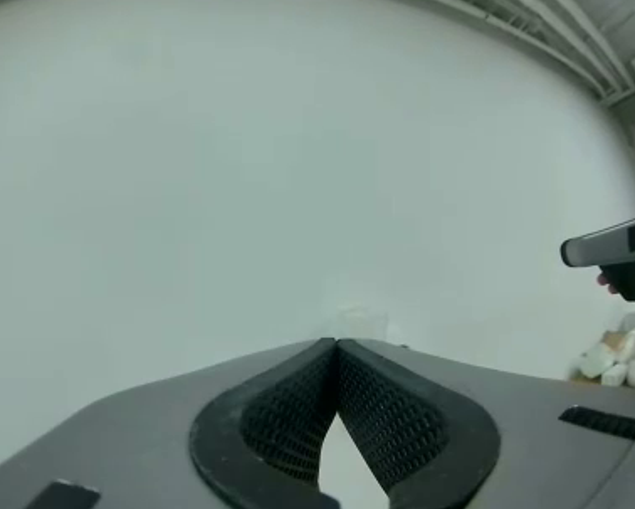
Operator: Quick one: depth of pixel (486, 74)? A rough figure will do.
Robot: 35 in
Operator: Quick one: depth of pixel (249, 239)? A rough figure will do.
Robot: 20 in
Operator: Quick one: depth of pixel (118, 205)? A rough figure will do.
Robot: 17 in
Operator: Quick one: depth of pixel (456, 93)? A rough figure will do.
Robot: 31 in
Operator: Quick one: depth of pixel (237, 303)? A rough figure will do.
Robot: 19 in
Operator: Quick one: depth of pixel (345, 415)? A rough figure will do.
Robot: 4 in
